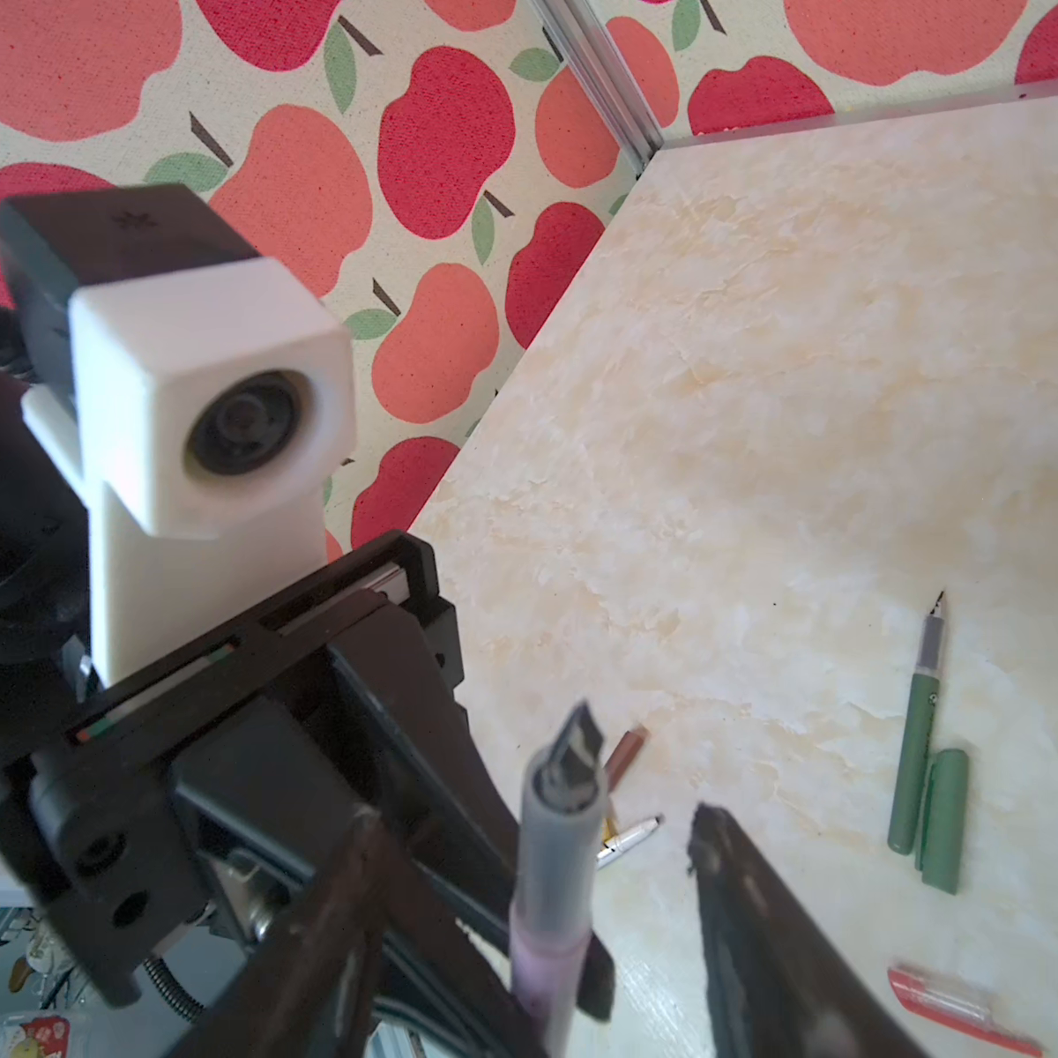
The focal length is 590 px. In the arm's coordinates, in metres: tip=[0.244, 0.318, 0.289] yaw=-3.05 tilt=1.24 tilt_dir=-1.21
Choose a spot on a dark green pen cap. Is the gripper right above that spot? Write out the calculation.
Dark green pen cap: at (949, 769)
Going straight down, the gripper lands at: (925, 946)
Offset right in the picture ≈ 0.037 m
Offset up in the picture ≈ 0.061 m
Picture right, in the arm's axes = (cos(yaw), sin(yaw)) = (cos(-3.05), sin(-3.05)) = (-0.996, -0.091)
Picture up, in the arm's axes = (-sin(yaw), cos(yaw)) = (0.091, -0.996)
Move = offset right * picture right + offset up * picture up = 0.037 * (-0.996, -0.091) + 0.061 * (0.091, -0.996) = (-0.031, -0.064) m
New position = tip + move = (0.244, 0.318) + (-0.031, -0.064) = (0.213, 0.254) m
Distance to move = sqrt((-0.031)^2 + (-0.064)^2) = 0.071 m
Lined up (within 0.02 m)? 0.071 >= 0.02, so no
